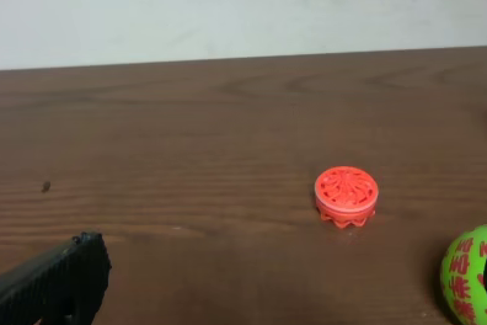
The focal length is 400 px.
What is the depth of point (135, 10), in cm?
57.2
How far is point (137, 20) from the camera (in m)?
0.579
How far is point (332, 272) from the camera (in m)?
0.289
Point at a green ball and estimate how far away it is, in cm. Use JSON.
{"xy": [463, 266], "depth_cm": 23.1}
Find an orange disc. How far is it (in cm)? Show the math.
Location: (344, 186)
Opposite edges: (316, 196), (376, 196)
Span in the image = 376 - 316 = 60 px
True span ≈ 4.9 cm
Depth = focal length × true span / span in the image = 400 × 4.9 / 60 = 32.7 cm
